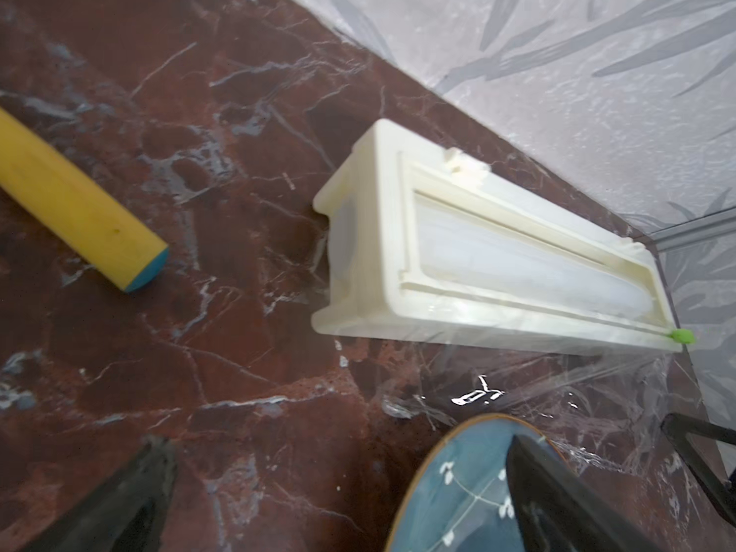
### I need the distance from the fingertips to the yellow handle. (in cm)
14.3

